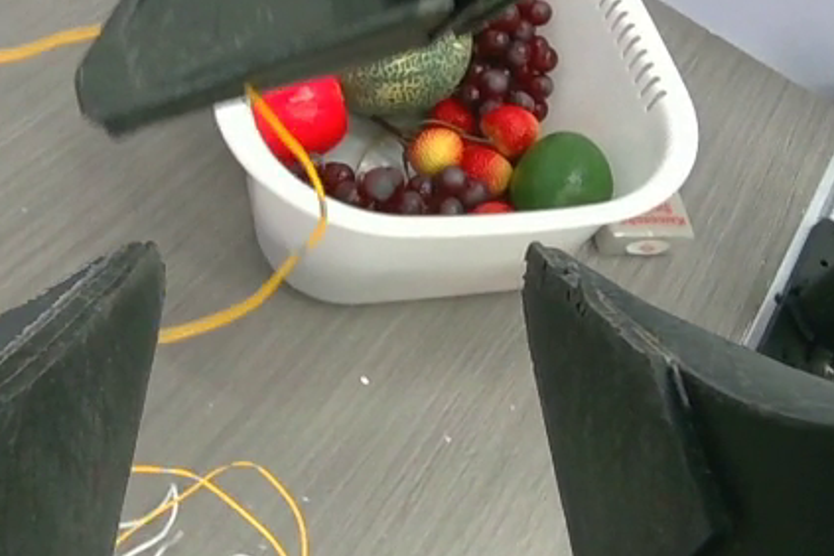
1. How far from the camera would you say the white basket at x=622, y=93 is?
0.512 metres
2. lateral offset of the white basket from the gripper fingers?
0.180 metres right
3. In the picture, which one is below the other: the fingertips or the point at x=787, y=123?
the fingertips
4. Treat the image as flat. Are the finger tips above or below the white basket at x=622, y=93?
below
